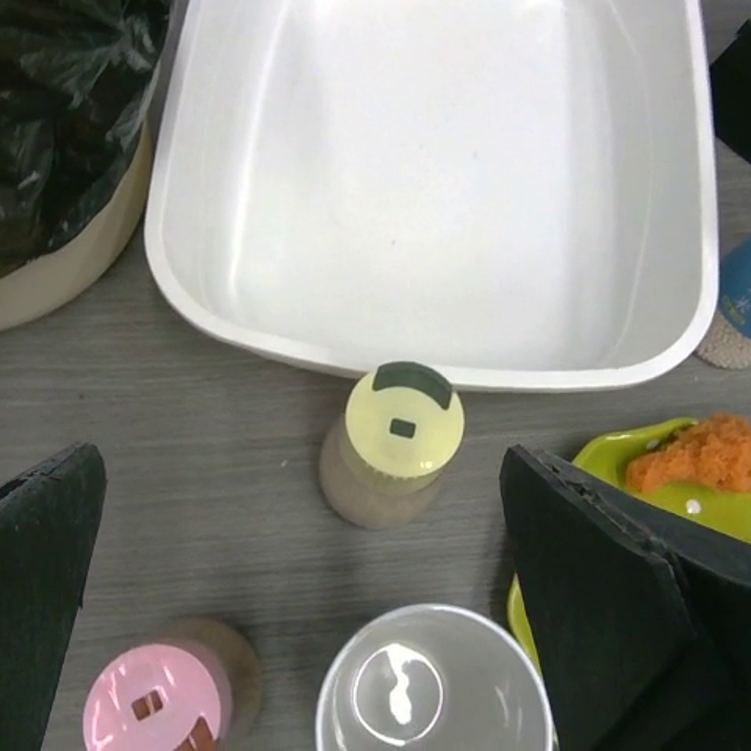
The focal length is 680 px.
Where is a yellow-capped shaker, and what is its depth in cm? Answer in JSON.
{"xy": [396, 434], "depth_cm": 26.0}
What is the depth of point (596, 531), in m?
0.101
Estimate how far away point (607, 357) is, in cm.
36.7
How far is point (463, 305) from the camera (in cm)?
39.4
